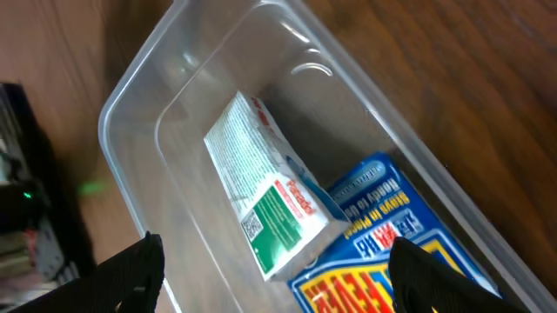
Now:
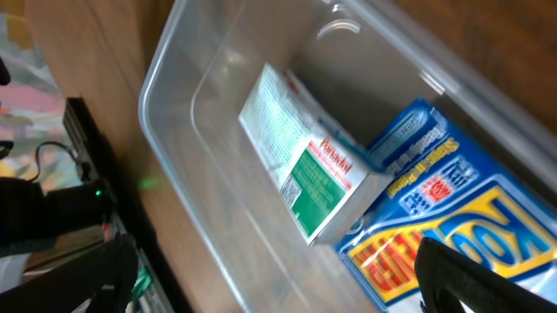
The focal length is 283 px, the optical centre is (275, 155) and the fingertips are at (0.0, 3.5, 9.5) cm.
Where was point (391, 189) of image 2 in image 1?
[347, 230]
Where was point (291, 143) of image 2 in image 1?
[258, 177]
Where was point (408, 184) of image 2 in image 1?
[364, 228]
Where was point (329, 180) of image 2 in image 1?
[293, 220]
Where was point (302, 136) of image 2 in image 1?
[270, 172]
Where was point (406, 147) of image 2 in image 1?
[363, 194]
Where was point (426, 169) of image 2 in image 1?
[380, 216]
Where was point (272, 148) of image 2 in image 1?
[238, 178]
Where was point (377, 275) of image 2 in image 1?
[325, 310]
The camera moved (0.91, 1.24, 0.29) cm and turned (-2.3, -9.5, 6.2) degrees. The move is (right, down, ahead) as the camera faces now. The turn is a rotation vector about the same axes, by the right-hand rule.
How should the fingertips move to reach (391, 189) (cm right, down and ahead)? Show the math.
In image 1: (347, 230)
Lens distortion: small
Without the rotation = (347, 230) rotated by (2.3, 9.5, -6.2) degrees = (406, 211)
Shift in y = 211 - 189 = 22 px
Pixels from centre = 211 - 155 = 56 px
Depth = (focal length * move down - pixels from centre * move ahead) / shift = (283 * 1.24 - 56 * 0.29) / 22 = (350.92 - 16.24) / 22 = 334.68 / 22 = 15.2 cm
Right of the camera = (x - centre x) * depth / focal length = (391 - 275) * 15.2 / 283 = 6.2 cm
Down from the camera = (y - centre y) * depth / focal length = (189 - 155) * 15.2 / 283 = 1.8 cm
Offset = (right, down, depth) - fingertips = (6.2, 1.8, 15.2) - (0.0, 3.5, 9.5) = (6.2, -1.7, 5.7) cm
Would closing now pinch that exact spot? no
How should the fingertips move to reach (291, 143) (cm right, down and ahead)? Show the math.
In image 1: (258, 177)
Lens distortion: small
Without the rotation = (258, 177) rotated by (2.3, 9.5, -6.2) degrees = (307, 165)
Shift in y = 165 - 143 = 22 px
Pixels from centre = 165 - 155 = 10 px
Depth = (focal length * move down - pixels from centre * move ahead) / shift = (283 * 1.24 - 10 * 0.29) / 22 = (350.92 - 2.9) / 22 = 348.02 / 22 = 15.8 cm
Right of the camera = (x - centre x) * depth / focal length = (291 - 275) * 15.8 / 283 = 0.9 cm
Down from the camera = (y - centre y) * depth / focal length = (143 - 155) * 15.8 / 283 = -0.7 cm
Offset = (right, down, depth) - fingertips = (0.9, -0.7, 15.8) - (0.0, 3.5, 9.5) = (0.9, -4.2, 6.3) cm
Would closing now pinch that exact spot? no
